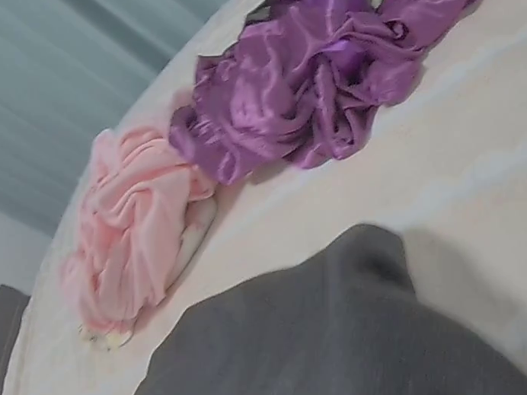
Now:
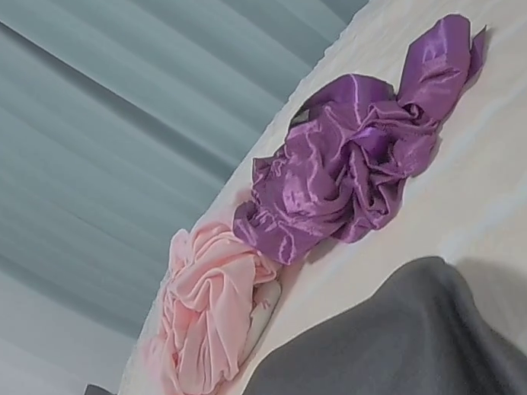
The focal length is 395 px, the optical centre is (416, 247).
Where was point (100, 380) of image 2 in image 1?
[14, 281]
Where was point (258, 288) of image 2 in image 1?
[191, 206]
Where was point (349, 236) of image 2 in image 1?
[304, 161]
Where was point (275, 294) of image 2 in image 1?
[210, 214]
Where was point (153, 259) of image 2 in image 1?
[74, 152]
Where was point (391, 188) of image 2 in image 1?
[360, 114]
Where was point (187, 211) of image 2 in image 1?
[118, 107]
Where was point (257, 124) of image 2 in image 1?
[200, 12]
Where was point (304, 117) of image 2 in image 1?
[263, 15]
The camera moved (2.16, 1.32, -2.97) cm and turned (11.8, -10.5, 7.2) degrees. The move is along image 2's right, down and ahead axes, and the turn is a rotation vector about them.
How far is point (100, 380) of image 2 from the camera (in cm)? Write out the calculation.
In image 1: (14, 281)
Lens distortion: too large to triangulate
Depth by eye: about 215.2 cm
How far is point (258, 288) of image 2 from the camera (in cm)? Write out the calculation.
In image 1: (191, 206)
Lens distortion: too large to triangulate
Depth by eye: about 38.1 cm
